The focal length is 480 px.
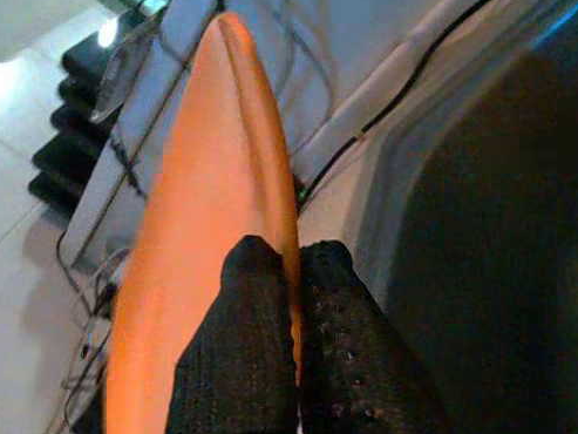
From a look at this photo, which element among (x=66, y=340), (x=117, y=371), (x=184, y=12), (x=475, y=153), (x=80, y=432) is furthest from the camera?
(x=66, y=340)

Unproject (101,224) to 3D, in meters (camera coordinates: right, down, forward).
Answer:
(-0.305, 0.013, 0.737)

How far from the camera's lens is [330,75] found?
0.461 meters

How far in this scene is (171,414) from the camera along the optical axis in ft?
0.196

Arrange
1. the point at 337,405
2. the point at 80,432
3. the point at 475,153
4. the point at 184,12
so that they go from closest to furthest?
1. the point at 337,405
2. the point at 475,153
3. the point at 184,12
4. the point at 80,432

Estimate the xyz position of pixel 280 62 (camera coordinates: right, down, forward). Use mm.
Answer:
(-9, -150, 459)

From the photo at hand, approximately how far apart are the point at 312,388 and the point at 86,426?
544 mm

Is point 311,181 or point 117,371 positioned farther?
point 311,181

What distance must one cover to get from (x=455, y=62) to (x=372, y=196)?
0.415 feet

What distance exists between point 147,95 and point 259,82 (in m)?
0.440

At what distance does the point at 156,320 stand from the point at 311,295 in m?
0.164

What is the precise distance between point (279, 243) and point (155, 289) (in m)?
0.153

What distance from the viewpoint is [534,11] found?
325 mm

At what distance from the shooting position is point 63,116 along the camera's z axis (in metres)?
0.677

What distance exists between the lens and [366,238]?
0.338 metres

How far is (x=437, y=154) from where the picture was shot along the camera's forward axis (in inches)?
13.53

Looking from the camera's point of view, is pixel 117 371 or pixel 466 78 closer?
pixel 117 371

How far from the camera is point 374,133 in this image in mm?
448

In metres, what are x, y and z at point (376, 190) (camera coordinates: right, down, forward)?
(0.068, -0.020, 0.373)

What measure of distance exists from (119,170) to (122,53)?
0.659 feet

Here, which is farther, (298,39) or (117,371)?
(298,39)

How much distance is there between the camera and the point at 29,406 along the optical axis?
68.5cm

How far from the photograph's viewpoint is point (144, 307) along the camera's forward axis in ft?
0.786
